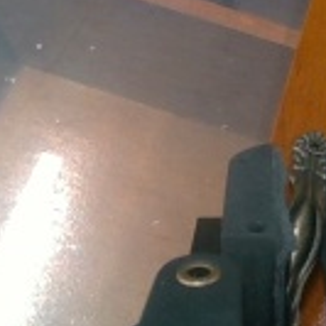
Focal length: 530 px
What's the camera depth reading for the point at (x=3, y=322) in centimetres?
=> 14.2 cm.
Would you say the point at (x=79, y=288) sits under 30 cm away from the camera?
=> Yes.
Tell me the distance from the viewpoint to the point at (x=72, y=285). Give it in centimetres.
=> 15.2 cm.
